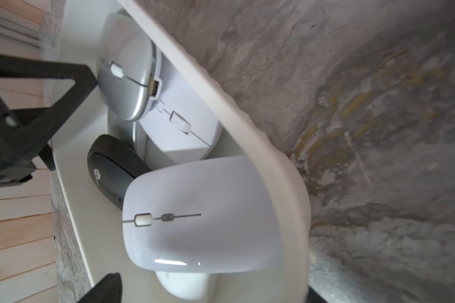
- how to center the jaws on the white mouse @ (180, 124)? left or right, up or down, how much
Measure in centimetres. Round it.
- 2 cm left; 5 cm up.
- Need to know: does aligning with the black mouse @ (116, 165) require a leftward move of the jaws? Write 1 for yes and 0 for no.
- 1
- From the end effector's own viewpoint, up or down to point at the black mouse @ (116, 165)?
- Up.
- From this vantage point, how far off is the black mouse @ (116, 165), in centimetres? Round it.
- 17 cm.
